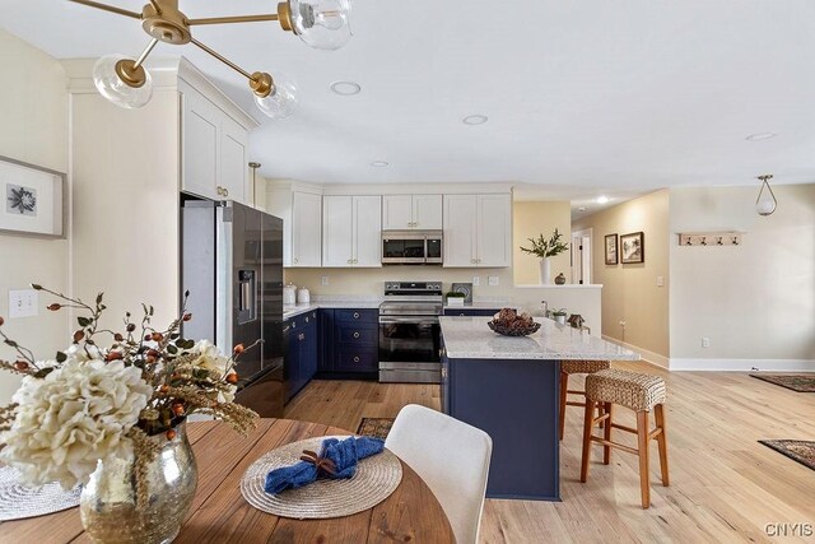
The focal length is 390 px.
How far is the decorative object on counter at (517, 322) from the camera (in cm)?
230.7
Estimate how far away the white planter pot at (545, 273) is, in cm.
487.1
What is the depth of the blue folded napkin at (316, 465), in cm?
97.4
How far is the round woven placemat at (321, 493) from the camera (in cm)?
89.6
